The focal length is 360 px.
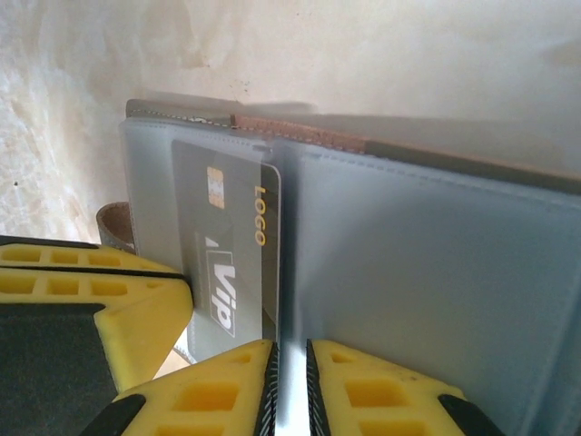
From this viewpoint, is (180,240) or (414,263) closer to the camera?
(414,263)

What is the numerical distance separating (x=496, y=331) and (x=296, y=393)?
2.33 inches

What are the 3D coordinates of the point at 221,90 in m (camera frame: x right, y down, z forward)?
(-0.020, -0.038, 0.104)

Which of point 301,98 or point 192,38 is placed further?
point 192,38

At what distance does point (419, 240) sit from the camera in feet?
0.228

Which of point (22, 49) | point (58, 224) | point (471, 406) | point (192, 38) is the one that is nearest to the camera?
point (471, 406)

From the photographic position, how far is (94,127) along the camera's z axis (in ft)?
0.544

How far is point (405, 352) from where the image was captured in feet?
0.249

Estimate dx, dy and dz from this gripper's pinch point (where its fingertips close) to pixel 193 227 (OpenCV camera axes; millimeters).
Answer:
(-32, -34, 21)

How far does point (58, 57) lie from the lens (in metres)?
0.175

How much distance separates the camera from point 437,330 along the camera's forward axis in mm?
71

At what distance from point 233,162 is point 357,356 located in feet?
0.184

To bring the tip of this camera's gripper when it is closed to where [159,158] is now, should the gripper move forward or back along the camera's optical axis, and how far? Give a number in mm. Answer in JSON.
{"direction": "forward", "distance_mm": 26}

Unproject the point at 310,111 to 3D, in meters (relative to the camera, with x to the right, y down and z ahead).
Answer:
(0.005, -0.027, 0.086)

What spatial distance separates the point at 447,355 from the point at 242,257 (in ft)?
0.183

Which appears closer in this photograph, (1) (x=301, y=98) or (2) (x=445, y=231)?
(2) (x=445, y=231)

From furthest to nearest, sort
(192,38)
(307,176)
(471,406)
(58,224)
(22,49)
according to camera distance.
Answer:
(58,224) → (22,49) → (192,38) → (307,176) → (471,406)

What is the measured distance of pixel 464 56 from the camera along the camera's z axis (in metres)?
0.062

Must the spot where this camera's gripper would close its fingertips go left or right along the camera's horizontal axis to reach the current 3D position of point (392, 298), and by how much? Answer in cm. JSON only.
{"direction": "right", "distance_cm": 2.1}

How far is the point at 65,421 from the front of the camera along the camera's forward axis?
97 mm

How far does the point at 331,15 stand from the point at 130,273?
0.101 m

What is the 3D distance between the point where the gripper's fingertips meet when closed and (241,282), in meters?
0.025

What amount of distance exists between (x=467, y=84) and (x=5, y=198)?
380 millimetres

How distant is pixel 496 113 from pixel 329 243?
0.042 metres

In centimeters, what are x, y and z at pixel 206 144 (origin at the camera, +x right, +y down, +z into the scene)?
(-2.4, -2.2, 10.0)

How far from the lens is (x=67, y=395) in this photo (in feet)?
0.314

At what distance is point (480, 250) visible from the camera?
0.206 ft
